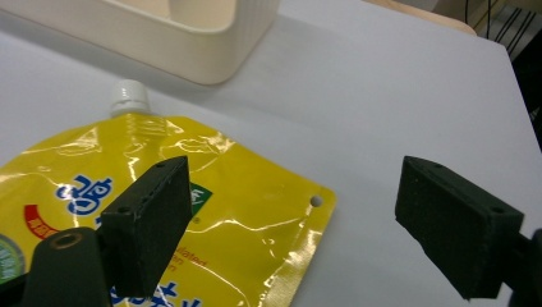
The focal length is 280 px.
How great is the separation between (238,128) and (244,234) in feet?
0.240

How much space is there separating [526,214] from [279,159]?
0.163m

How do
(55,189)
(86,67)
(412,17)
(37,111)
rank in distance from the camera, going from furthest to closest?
(412,17)
(86,67)
(37,111)
(55,189)

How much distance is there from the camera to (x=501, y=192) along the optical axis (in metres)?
0.185

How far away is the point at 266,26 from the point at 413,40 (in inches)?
6.02

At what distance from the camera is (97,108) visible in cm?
17.7

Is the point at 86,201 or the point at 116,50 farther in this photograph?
the point at 116,50

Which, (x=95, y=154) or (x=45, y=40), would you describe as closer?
(x=95, y=154)

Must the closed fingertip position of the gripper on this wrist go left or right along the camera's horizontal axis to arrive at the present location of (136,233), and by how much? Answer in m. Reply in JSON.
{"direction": "left", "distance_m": 0.038}

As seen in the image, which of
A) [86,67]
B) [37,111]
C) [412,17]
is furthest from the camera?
[412,17]

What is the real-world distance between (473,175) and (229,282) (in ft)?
0.578

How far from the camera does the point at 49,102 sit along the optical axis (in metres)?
0.174

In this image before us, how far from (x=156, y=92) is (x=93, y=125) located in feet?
0.164

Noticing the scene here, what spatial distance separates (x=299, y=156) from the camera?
0.178m

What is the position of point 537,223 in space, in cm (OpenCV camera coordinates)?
(16.9, 4.4, 17.5)

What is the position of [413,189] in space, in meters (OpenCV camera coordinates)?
(0.045, 0.012, 0.087)

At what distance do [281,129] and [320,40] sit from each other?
0.382 feet

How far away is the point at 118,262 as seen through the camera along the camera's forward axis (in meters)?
0.062

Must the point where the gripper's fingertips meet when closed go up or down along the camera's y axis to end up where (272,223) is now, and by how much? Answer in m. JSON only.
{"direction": "down", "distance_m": 0.030}

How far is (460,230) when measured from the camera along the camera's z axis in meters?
0.070

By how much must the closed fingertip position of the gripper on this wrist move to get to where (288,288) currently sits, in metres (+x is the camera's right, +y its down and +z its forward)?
(-0.001, 0.056, 0.016)

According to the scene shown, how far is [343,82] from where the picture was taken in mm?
225

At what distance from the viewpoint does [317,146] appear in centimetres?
18.4

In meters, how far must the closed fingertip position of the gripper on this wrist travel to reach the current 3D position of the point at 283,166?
0.052

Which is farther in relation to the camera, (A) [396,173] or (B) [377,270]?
(A) [396,173]

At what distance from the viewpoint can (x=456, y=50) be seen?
0.278 m

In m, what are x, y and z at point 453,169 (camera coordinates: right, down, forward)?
(0.126, 0.011, 0.190)
